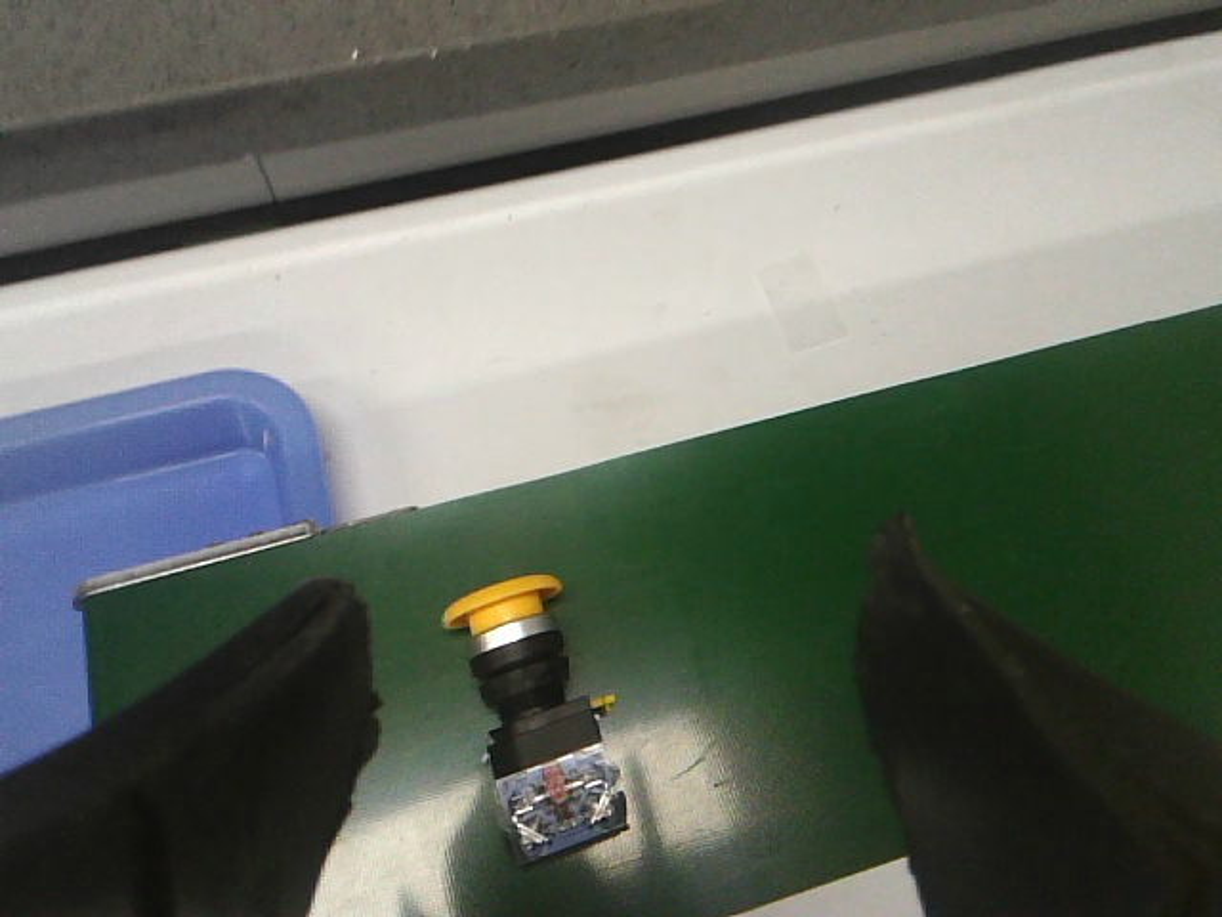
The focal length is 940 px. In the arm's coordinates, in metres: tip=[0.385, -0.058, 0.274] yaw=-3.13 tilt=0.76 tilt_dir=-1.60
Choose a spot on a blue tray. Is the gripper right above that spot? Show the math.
Blue tray: pixel (167, 469)
Spot straight below the gripper: (568, 761)
Error right in the image ≈ -0.160 m
Error up in the image ≈ 0.111 m
Image right, in the arm's axes = (cos(yaw), sin(yaw)) = (cos(-3.13), sin(-3.13)) = (-1.000, -0.012)
Image up, in the arm's axes = (-sin(yaw), cos(yaw)) = (0.012, -1.000)
Move = error right * image right + error up * image up = -0.160 * (-1.000, -0.012) + 0.111 * (0.012, -1.000) = (0.161, -0.109) m
Goal = tip + move = (0.385, -0.058) + (0.161, -0.109) = (0.546, -0.167) m
Distance to move = sqrt(0.161^2 + (-0.109)^2) = 0.194 m
Lined up (within 0.02 m)? 0.194 >= 0.02, so no
